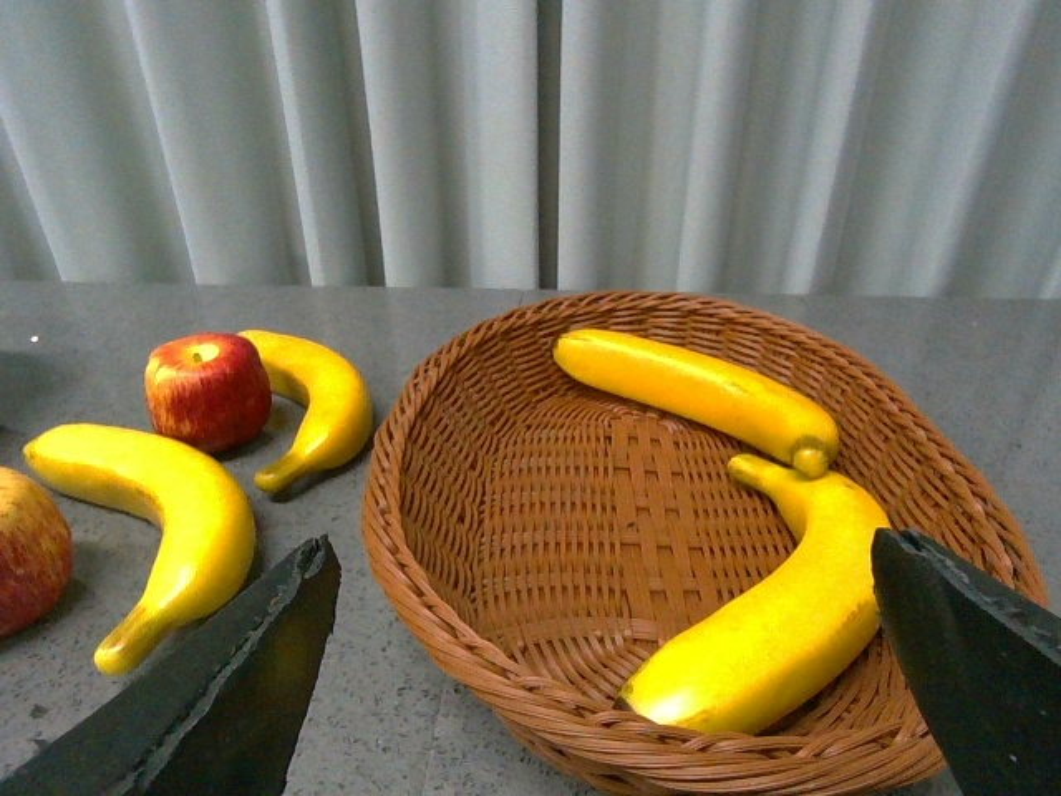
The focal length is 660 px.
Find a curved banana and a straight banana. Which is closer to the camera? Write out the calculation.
Curved banana: pixel (780, 614), depth ~ 23.3 cm
Straight banana: pixel (695, 392), depth ~ 37.6 cm
Comparison: 23.3 < 37.6
Answer: curved banana
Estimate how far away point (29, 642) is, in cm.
28.0
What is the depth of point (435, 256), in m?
0.655
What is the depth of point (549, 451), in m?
0.377
